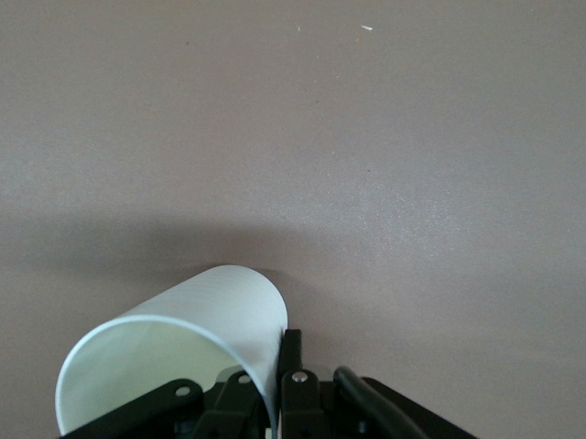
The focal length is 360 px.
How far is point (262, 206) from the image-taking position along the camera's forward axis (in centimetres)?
19.8

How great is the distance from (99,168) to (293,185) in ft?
0.357

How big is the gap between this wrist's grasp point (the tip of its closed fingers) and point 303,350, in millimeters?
37

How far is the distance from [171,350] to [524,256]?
0.197 m

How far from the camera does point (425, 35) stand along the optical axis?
0.668ft

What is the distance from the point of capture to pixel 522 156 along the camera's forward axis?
202 mm

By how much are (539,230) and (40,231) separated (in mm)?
281

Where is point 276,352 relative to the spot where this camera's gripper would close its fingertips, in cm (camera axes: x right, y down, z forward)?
(0.4, -1.0, -3.1)

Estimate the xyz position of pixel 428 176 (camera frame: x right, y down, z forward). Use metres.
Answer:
(0.076, -0.026, 0.201)

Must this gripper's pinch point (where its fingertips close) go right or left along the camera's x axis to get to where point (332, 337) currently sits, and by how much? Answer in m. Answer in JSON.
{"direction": "right", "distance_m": 0.032}

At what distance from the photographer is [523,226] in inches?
7.90

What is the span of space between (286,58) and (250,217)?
93 mm

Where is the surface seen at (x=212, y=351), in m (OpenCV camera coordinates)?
(-0.043, 0.068, 0.183)

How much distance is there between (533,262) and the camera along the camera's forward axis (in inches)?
7.87

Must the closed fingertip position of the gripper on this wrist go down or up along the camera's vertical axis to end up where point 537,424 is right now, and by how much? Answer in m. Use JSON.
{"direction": "down", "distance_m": 0.054}

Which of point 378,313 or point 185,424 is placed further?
point 378,313

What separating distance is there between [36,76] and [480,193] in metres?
0.260

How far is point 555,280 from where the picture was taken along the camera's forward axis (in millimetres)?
200

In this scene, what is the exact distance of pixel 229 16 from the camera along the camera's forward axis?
0.202 m

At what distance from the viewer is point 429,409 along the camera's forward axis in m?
0.195

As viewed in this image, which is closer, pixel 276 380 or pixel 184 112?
pixel 276 380

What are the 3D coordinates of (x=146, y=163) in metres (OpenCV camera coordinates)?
(-0.083, -0.032, 0.197)

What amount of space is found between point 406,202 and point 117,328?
15.6cm

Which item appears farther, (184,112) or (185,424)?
(184,112)

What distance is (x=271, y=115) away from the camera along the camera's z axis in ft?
0.656
